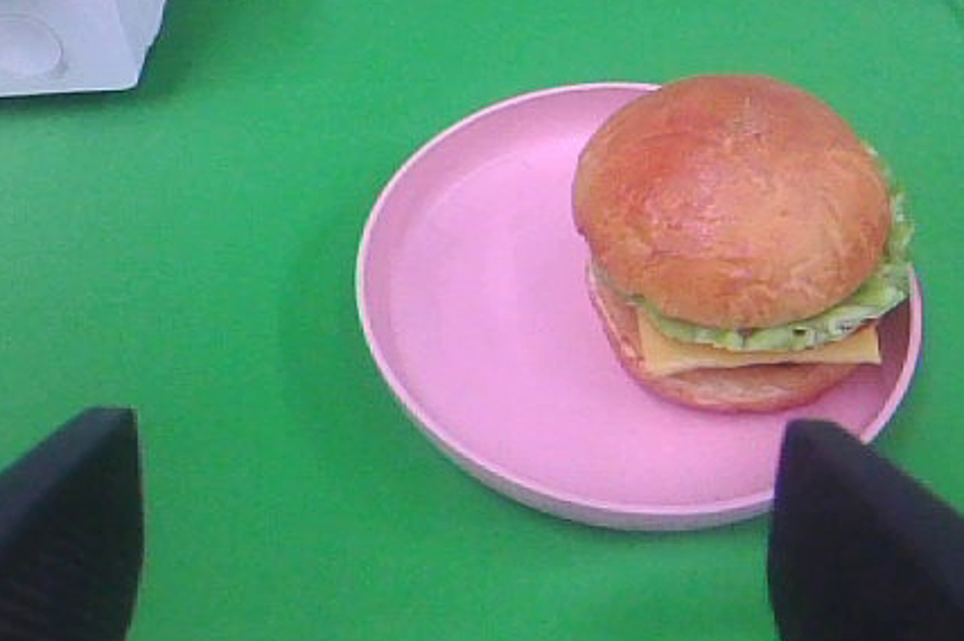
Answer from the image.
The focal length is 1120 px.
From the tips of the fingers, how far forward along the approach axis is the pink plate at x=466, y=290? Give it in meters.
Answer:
0.304
